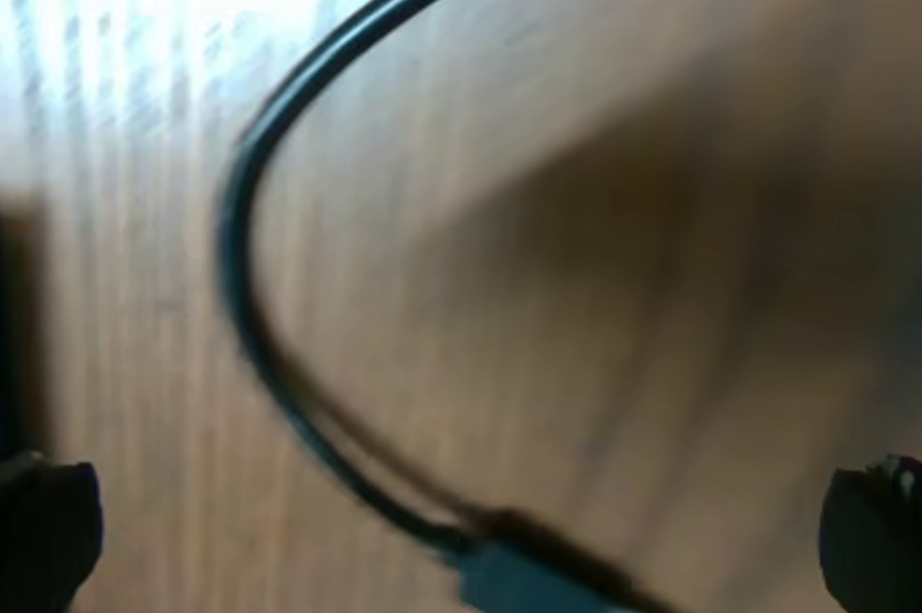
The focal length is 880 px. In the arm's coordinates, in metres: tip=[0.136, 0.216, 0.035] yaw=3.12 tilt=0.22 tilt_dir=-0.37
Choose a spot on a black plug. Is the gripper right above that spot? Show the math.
Black plug: pixel (533, 579)
Going straight down, the gripper lands at: (522, 300)
Gap right in the picture: about 0.004 m
Gap up in the picture: about -0.052 m
Picture right, in the arm's axes = (cos(yaw), sin(yaw)) = (cos(3.12), sin(3.12)) = (-1.000, 0.022)
Picture up, in the arm's axes = (-sin(yaw), cos(yaw)) = (-0.022, -1.000)
Move = gap right * picture right + gap up * picture up = 0.004 * (-1.000, 0.022) + (-0.052) * (-0.022, -1.000) = (-0.003, 0.052) m
Goal = tip + move = (0.136, 0.216) + (-0.003, 0.052) = (0.133, 0.268) m
Length of the move = sqrt((-0.003)^2 + 0.052^2) = 0.052 m
Lined up (within 0.02 m)? 0.052 >= 0.02, so no
